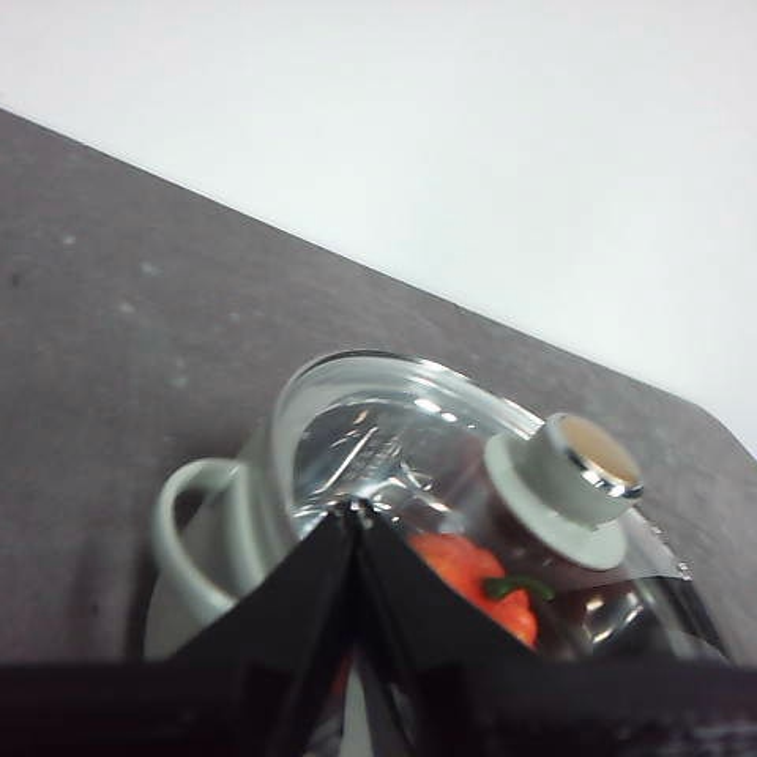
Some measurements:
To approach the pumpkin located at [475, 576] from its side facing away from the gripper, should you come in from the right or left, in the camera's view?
Right
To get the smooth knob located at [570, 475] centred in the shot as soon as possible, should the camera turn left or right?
Right
